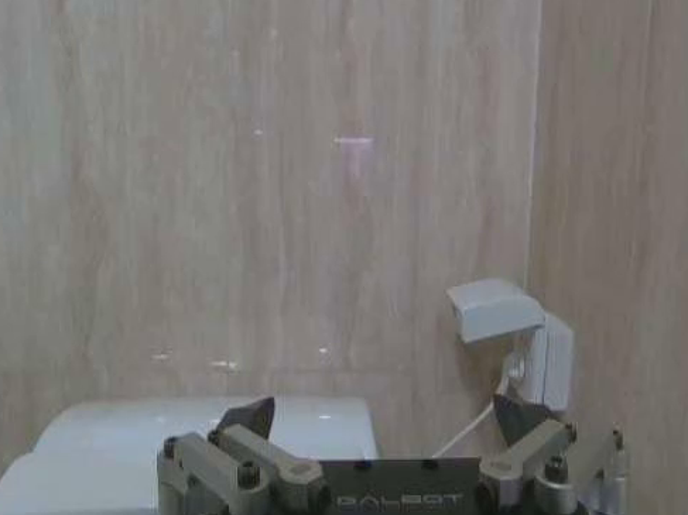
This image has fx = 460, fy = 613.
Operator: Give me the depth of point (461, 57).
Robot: 71.4 cm
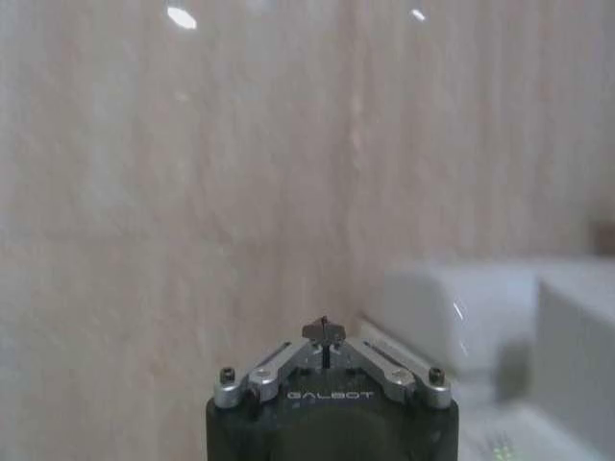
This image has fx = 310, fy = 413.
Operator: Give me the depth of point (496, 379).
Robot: 25.1 cm
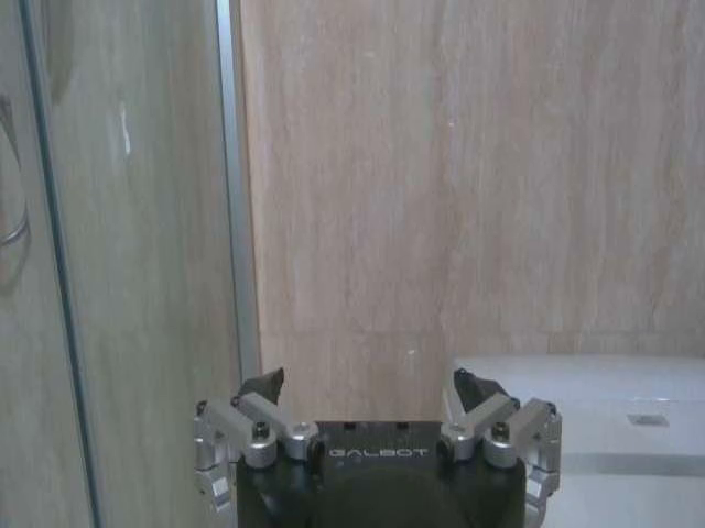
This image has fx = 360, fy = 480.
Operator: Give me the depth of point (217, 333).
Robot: 62.6 cm
